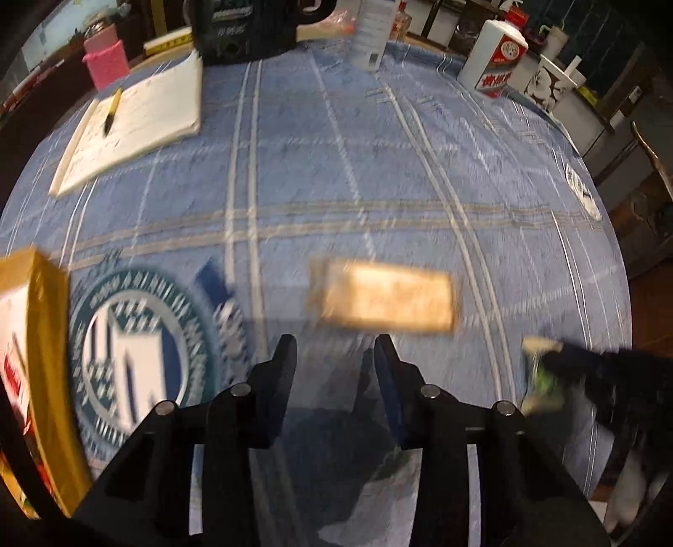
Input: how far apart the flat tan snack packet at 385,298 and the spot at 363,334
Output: around 0.022 metres
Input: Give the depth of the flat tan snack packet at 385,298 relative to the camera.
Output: around 0.134 metres
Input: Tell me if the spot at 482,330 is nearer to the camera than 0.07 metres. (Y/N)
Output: N
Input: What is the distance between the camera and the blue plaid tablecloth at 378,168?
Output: around 0.180 metres
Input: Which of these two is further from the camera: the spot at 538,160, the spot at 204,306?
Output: the spot at 538,160
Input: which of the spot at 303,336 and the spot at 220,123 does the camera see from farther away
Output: the spot at 220,123
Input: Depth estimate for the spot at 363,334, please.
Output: around 0.136 metres
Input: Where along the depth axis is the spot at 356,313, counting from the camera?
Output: around 0.130 metres
